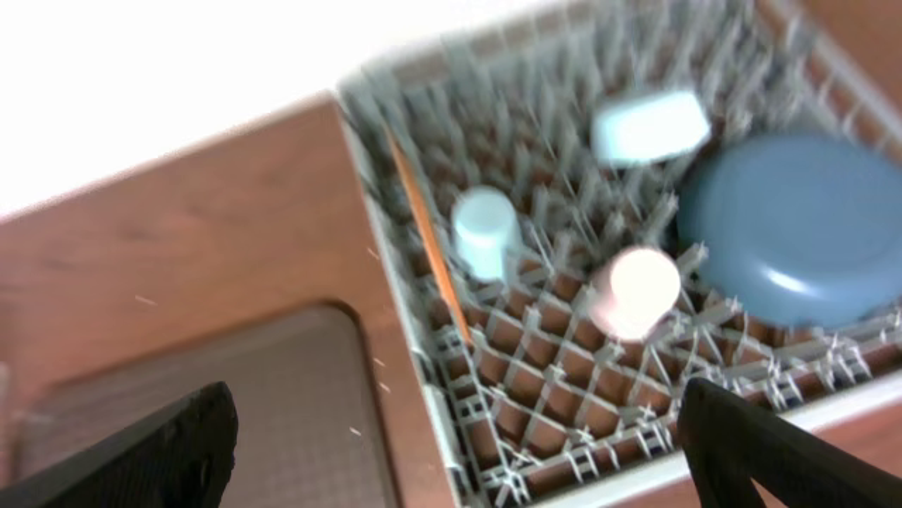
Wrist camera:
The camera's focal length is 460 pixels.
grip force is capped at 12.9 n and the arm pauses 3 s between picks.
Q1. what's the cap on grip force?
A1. 12.9 n

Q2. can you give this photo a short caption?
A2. assorted small items in a dish rack

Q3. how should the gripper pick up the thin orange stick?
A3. pinch it gently across its narrow width

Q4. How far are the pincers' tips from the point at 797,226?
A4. 0.424 meters

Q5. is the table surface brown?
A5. yes, the table surface is brown.

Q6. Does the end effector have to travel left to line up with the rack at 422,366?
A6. Yep

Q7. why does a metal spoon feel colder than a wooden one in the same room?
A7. metal conducts heat away from your hand faster than wood does.

